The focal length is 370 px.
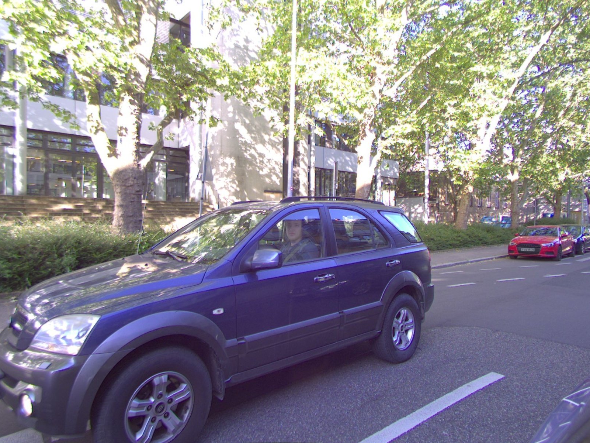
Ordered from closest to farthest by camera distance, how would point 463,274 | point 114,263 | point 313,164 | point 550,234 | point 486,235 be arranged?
point 114,263, point 463,274, point 550,234, point 486,235, point 313,164

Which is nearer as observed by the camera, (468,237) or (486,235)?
(468,237)

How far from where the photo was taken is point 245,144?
63.2 ft

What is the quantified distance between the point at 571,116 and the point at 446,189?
21559 millimetres

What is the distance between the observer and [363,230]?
4122 millimetres

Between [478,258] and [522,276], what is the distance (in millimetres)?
4777

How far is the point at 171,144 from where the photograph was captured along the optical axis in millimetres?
21512

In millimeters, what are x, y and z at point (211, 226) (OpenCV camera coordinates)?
(-744, 45, 3234)

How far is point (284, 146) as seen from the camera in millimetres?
21122

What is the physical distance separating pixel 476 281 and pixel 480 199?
54.4 metres

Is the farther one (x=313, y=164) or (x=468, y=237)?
(x=313, y=164)

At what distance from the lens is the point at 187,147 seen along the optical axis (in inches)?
874

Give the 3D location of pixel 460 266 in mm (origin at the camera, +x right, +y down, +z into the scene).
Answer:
(5618, 1478, 12735)

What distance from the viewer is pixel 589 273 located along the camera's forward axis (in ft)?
35.9

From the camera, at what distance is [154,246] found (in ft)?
12.4

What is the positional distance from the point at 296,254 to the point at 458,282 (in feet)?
22.9

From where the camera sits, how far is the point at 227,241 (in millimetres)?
3128

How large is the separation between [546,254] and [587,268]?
9.89ft

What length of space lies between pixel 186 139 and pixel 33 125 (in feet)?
24.3

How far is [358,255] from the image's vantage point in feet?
11.8

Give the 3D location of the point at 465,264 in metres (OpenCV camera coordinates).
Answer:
(6.17, 1.48, 13.57)

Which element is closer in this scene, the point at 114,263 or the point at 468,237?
the point at 114,263

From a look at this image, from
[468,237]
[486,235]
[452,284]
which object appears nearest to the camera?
[452,284]
